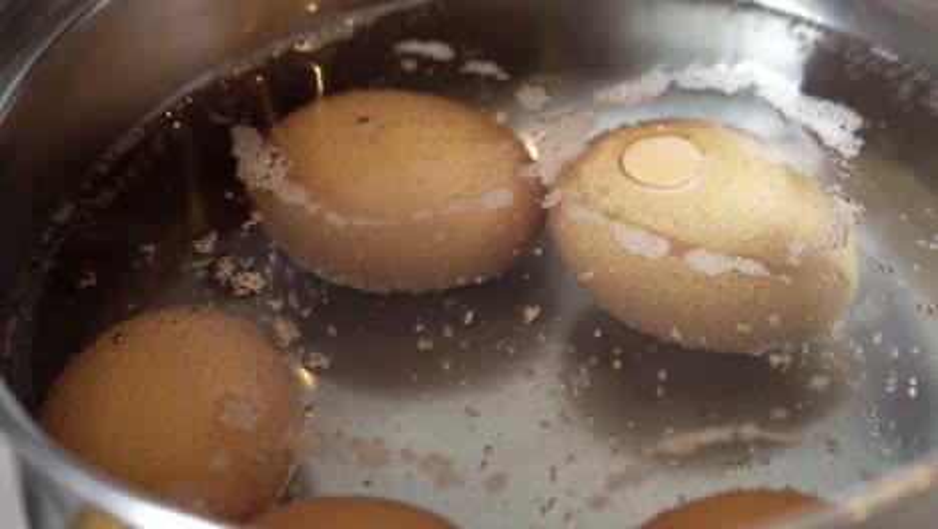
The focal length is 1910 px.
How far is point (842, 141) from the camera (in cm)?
38.7
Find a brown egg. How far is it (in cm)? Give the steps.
Pixel: (393, 191)
Endpoints: (241, 171), (542, 211)
Size in the image = √((542 − 241)² + (211 − 171)²) = 304 px
Real size ≈ 5.7 cm
Distance = focal length × real size / size in the image = 1910 × 5.7 / 304 = 35.8 cm
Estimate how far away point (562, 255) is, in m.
0.357
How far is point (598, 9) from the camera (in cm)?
41.6
